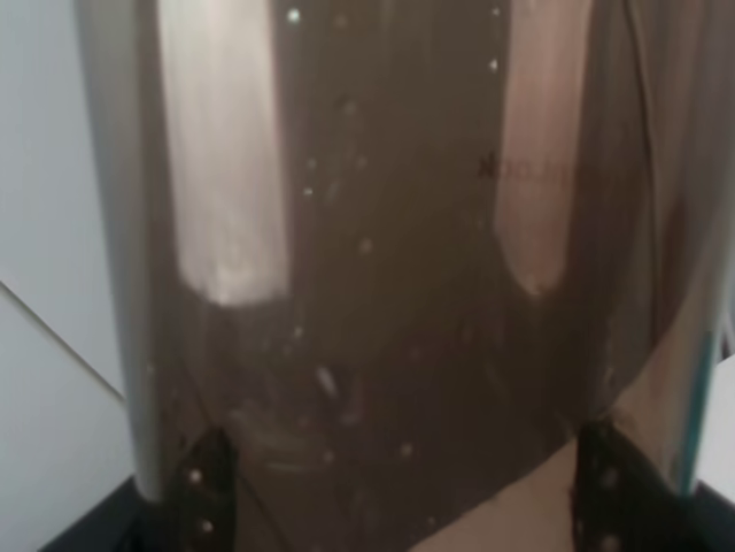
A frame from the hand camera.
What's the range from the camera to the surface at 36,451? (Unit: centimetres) The camera is 42.0 centimetres from the surface at 36,451.
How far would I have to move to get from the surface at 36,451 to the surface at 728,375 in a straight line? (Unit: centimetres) About 39.3 centimetres, straight-line.
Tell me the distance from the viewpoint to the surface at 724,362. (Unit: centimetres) I'd estimate 37.1 centimetres.
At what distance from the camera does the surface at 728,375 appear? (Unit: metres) It's about 0.369 metres away.
